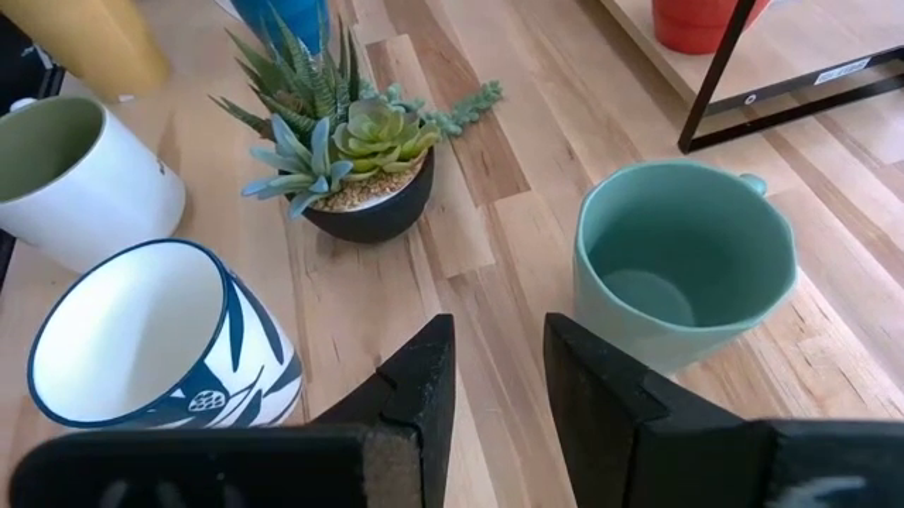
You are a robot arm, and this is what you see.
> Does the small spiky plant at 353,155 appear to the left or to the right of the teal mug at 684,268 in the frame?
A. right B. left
B
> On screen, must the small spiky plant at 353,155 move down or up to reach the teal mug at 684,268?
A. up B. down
B
